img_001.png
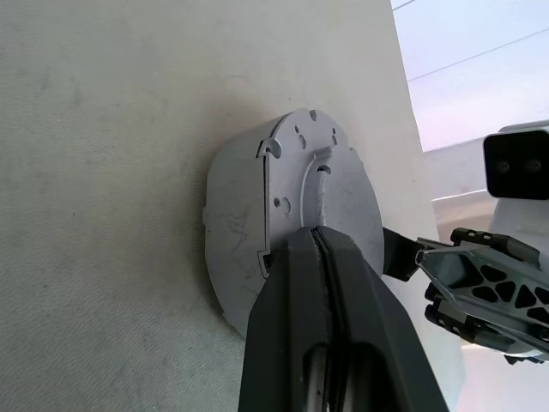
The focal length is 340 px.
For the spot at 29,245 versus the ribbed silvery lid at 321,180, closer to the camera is the spot at 29,245.
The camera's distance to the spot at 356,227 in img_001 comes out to 136 millimetres.
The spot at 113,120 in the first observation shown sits 98 millimetres from the camera.
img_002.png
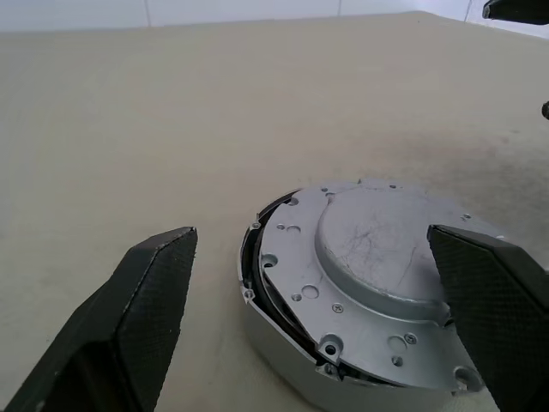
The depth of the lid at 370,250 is 104 millimetres.
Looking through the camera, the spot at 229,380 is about 114 millimetres away.
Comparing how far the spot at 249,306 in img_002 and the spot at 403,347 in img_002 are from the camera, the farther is the spot at 249,306 in img_002.
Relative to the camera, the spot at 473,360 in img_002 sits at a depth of 75 millimetres.
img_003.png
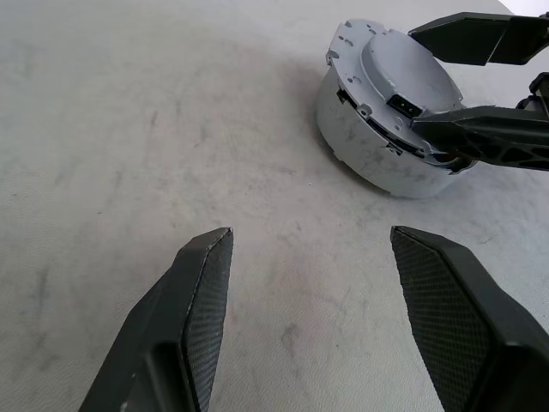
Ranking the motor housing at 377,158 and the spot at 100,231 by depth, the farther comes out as the motor housing at 377,158.
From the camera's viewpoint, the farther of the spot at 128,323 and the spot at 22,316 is the spot at 22,316.
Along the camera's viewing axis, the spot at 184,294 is 65 millimetres out.
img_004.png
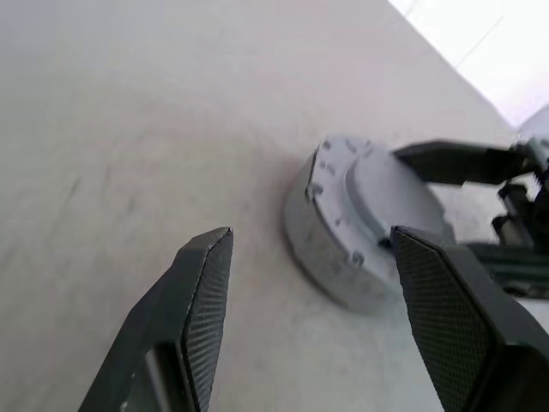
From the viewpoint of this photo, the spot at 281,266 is 160 millimetres away.
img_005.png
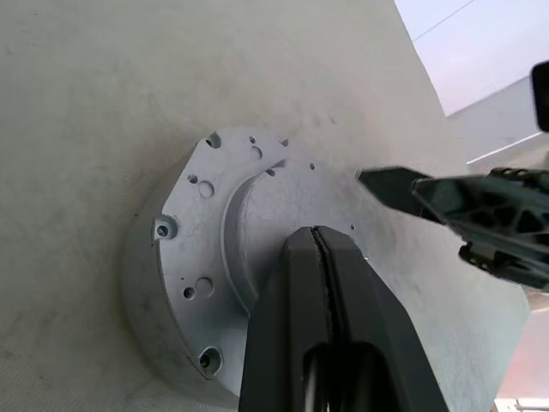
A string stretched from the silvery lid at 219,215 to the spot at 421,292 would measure 210 millimetres.
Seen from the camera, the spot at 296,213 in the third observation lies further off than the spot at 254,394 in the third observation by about 49 millimetres.
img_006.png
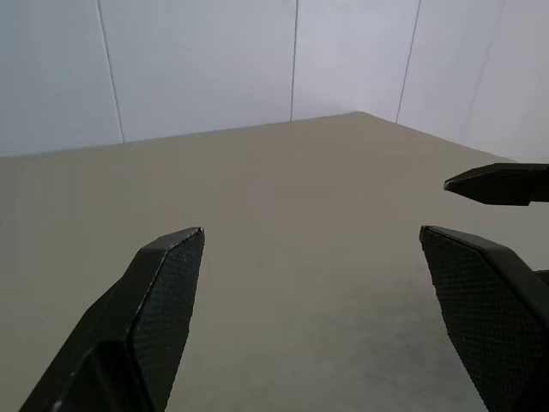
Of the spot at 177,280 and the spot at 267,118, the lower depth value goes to the spot at 177,280.
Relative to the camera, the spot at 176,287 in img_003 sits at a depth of 67 millimetres.
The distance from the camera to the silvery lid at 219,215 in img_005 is 101 millimetres.
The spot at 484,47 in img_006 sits 1007 millimetres from the camera.
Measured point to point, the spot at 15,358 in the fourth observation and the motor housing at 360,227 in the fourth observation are 130 millimetres apart.
